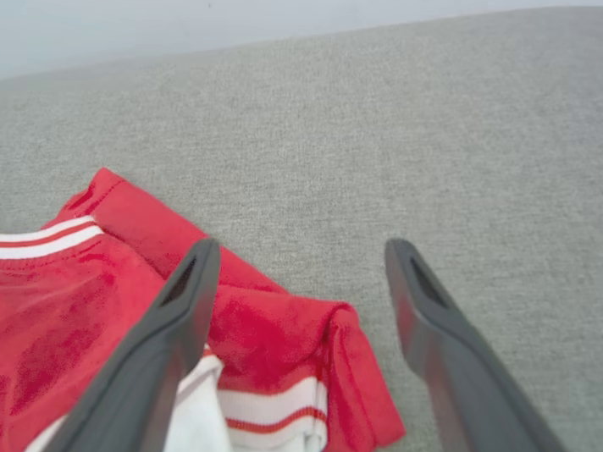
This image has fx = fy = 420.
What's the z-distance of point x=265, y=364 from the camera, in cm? 15 cm.
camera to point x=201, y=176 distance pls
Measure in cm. 23 cm.
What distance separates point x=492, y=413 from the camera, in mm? 66 mm.
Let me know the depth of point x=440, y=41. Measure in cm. 30 cm.
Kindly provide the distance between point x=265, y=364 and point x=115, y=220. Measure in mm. 108 mm.
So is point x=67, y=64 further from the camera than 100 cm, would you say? No.
